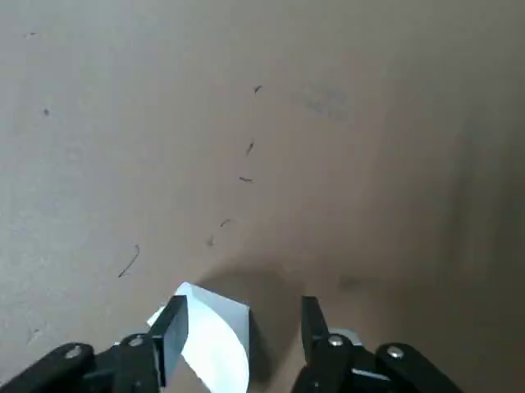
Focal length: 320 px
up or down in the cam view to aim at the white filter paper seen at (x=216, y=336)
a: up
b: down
b
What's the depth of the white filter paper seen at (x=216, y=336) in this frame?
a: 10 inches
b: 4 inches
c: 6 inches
c
